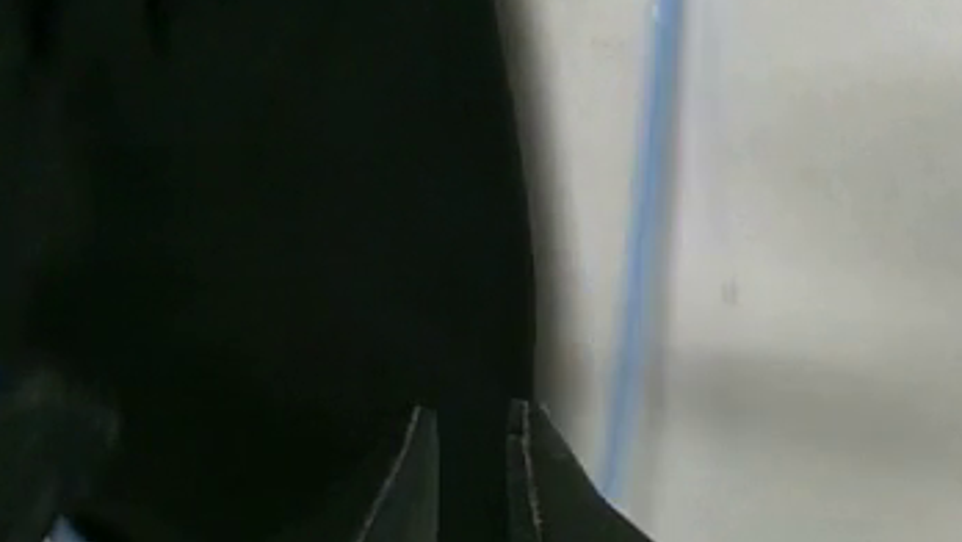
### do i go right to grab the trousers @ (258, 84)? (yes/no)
No

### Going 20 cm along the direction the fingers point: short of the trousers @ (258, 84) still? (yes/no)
No

